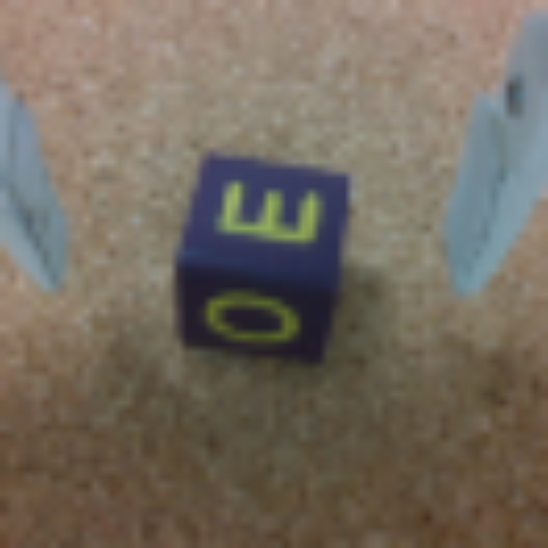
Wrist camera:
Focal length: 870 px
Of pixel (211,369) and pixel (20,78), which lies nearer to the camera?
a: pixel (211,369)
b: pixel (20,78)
a
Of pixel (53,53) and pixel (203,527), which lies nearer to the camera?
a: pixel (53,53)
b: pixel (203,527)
b
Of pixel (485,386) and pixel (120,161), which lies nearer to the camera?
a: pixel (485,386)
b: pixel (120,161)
a
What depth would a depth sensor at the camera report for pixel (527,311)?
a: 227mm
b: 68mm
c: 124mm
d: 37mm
a
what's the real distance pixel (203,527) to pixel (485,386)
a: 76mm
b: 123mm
a
